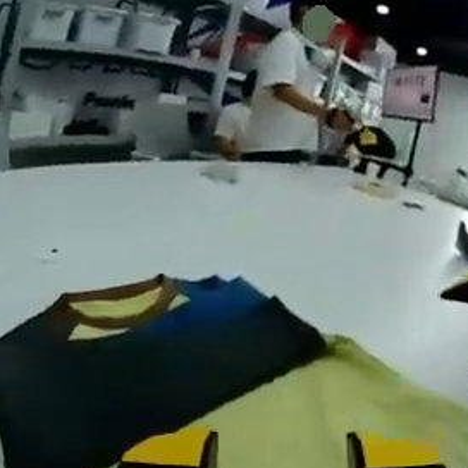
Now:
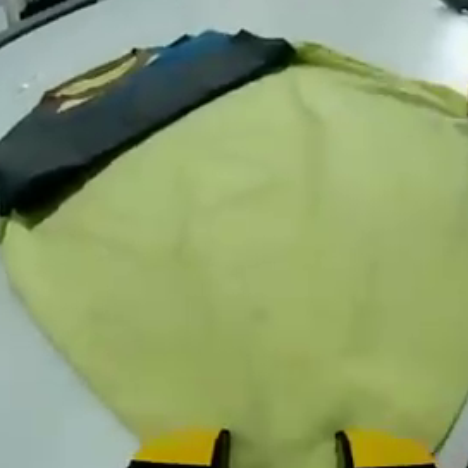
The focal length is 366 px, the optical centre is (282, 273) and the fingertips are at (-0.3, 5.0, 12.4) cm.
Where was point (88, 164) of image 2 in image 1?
[99, 454]
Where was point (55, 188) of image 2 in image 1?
[65, 467]
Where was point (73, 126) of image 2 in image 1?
[81, 376]
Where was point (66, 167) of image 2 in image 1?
[74, 447]
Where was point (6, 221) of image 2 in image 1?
out of view
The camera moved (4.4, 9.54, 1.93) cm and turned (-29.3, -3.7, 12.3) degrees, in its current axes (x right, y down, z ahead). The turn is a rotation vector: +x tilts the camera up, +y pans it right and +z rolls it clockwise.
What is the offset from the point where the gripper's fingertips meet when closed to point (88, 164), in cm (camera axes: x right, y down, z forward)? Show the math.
Same point in image 1: (99, 454)
Lens distortion: too large to triangulate
Estimated depth ≈ 20.7 cm
Right of the camera ≈ -12.6 cm
Down from the camera ≈ -7.1 cm
From the fingertips = (right, down, depth) - fingertips = (-12.6, -7.1, 20.7) - (-0.3, 5.0, 12.4) = (-12.3, -12.1, 8.3) cm
Would closing now pinch that exact spot? no
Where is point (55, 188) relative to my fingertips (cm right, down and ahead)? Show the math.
Same point in image 1: (65, 467)
Lens distortion: too large to triangulate
Estimated depth ≈ 19.7 cm
Right of the camera ≈ -14.5 cm
Down from the camera ≈ -5.5 cm
From the fingertips = (right, down, depth) - fingertips = (-14.5, -5.5, 19.7) - (-0.3, 5.0, 12.4) = (-14.2, -10.5, 7.3) cm
Would closing now pinch that exact spot? no
